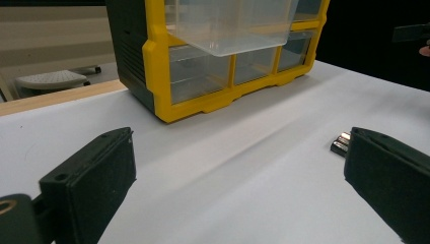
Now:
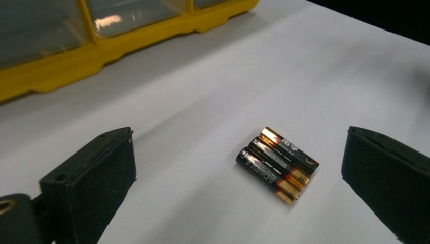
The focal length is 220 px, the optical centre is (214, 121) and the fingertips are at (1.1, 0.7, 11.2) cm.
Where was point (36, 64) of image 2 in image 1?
[204, 97]
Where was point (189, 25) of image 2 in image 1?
[273, 81]
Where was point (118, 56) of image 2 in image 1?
[239, 96]
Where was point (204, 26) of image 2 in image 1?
[281, 82]
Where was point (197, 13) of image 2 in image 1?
[278, 74]
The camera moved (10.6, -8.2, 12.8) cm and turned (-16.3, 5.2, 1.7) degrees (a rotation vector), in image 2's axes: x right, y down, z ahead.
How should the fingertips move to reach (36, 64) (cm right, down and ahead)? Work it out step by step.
Same point in image 1: (204, 97)
Lens distortion: small
Corrected for the turn = (204, 97) rotated by (16.3, -5.2, -1.7) degrees = (180, 30)
Disparity in x = 180 - 36 = 144 px
Pixels from centre = 180 - 214 = -34 px
Depth = (focal length * move right - pixels from centre * move ahead) / disparity = (220 * 10.6 - (-34) * 12.8) / 144 = (2332 - (-435.2)) / 144 = 2767.2 / 144 = 19.2 cm
Right of the camera: about -15.7 cm
Down from the camera: about -5.0 cm
From the fingertips = (right, down, depth) - fingertips = (-15.7, -5.0, 19.2) - (1.1, 0.7, 11.2) = (-16.8, -5.7, 8.0) cm
Would closing now pinch that exact spot? no
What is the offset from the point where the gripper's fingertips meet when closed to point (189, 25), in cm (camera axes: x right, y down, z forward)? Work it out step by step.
Same point in image 1: (273, 81)
Lens distortion: small
Corrected for the turn = (273, 81) rotated by (16.3, -5.2, -1.7) degrees = (254, 11)
Disparity in x = 254 - 189 = 65 px
Pixels from centre = 254 - 214 = 40 px
Depth = (focal length * move right - pixels from centre * move ahead) / disparity = (220 * 10.6 - 40 * 12.8) / 65 = (2332 - 512) / 65 = 1820 / 65 = 28.0 cm
Right of the camera = (x - centre x) * depth / focal length = (189 - 214) * 28.0 / 220 = -3.2 cm
Down from the camera = (y - centre y) * depth / focal length = (25 - 121) * 28.0 / 220 = -12.2 cm
From the fingertips = (right, down, depth) - fingertips = (-3.2, -12.2, 28.0) - (1.1, 0.7, 11.2) = (-4.3, -12.9, 16.8) cm
Would closing now pinch that exact spot? no
